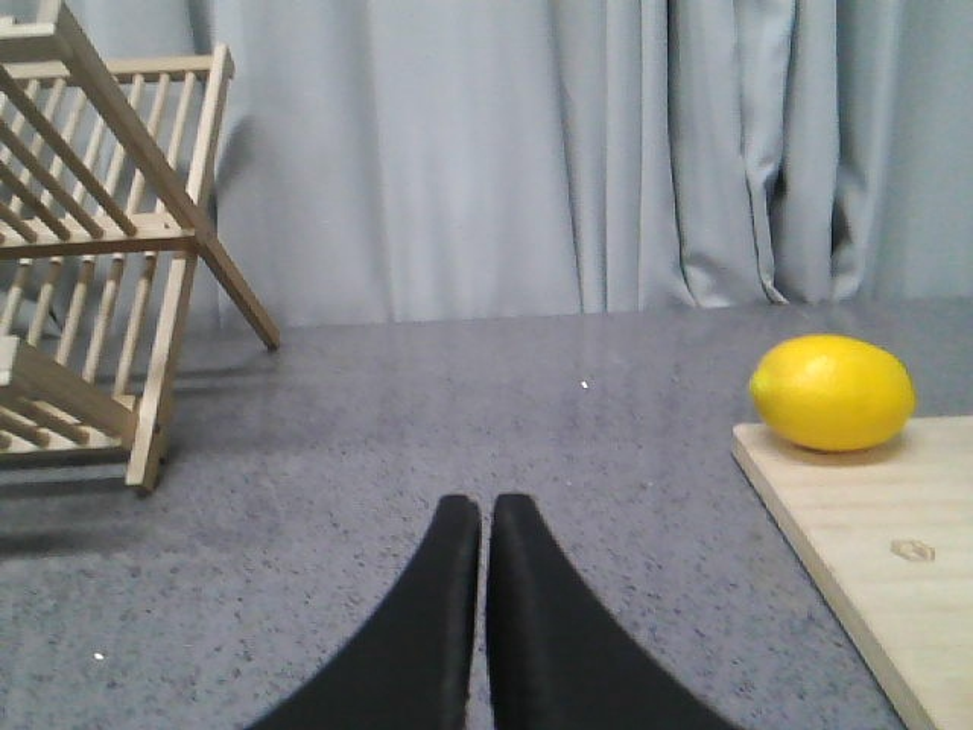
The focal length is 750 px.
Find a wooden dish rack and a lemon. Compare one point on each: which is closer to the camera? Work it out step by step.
Wooden dish rack: pixel (95, 251), depth: about 52.5 cm
Lemon: pixel (830, 394), depth: about 38.6 cm
Depths: 38.6 < 52.5
Closer to the camera: lemon
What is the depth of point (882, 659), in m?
0.28
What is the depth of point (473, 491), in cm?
43.7
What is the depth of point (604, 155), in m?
0.73
